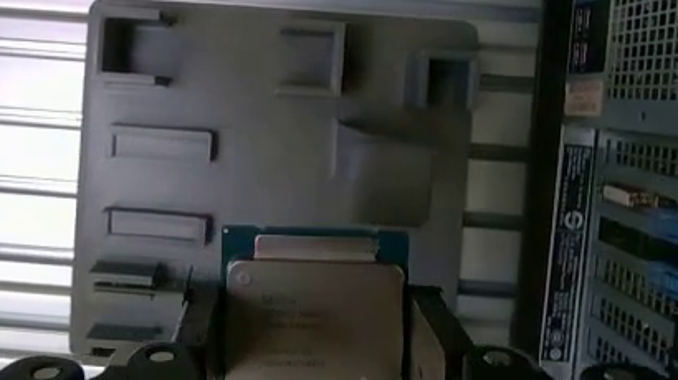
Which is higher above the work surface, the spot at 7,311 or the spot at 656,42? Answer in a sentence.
The spot at 656,42 is higher.
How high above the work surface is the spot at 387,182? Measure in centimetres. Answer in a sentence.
Its height is 14.4 centimetres.
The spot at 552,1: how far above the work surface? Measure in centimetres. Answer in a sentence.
It's 1.8 centimetres up.
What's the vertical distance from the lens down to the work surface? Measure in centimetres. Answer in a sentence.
The camera is at 37.2 centimetres.
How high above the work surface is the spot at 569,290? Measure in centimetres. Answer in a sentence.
It's 2.2 centimetres up.
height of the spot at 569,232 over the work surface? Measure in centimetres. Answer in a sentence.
Its height is 2.1 centimetres.
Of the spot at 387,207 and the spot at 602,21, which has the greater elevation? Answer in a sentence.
The spot at 387,207 is higher.
